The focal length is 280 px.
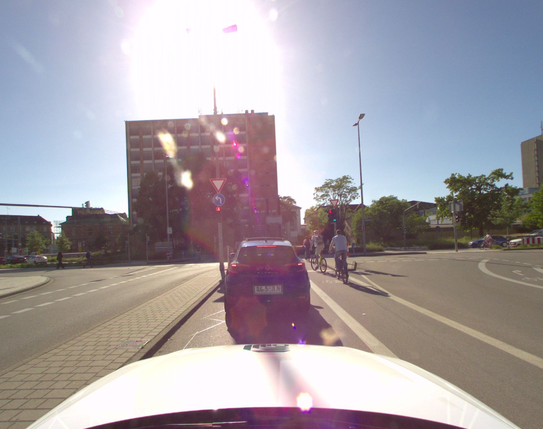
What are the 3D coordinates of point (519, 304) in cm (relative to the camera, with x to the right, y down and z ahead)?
(550, 198, 624)

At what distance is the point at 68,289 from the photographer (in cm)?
1038

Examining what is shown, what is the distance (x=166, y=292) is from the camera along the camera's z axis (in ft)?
24.8

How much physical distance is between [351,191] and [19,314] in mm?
65826

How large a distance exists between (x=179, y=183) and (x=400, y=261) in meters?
44.1

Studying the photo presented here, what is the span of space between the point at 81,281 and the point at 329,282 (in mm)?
11951

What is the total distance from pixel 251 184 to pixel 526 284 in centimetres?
7410

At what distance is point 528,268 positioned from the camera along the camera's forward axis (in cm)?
1183

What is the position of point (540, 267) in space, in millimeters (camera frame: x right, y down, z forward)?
(11424, 2236, 12096)

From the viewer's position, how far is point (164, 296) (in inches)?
275

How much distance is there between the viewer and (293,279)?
5.36 m

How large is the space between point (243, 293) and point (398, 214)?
41135 mm

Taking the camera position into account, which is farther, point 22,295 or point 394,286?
point 22,295

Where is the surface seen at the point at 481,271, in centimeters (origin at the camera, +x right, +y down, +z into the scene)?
(867, 235, 1166)

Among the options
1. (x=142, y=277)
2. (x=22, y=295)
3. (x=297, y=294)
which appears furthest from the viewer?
(x=142, y=277)

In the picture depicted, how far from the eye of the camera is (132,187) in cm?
7927

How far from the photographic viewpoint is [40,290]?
10.7 m

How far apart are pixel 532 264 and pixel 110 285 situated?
18.5m

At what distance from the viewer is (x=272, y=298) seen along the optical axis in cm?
524

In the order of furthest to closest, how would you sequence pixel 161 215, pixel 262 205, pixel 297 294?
pixel 262 205
pixel 161 215
pixel 297 294

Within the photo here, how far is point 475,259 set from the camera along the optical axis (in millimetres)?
15383

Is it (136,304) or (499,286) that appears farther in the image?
(499,286)

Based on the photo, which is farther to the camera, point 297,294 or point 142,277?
point 142,277
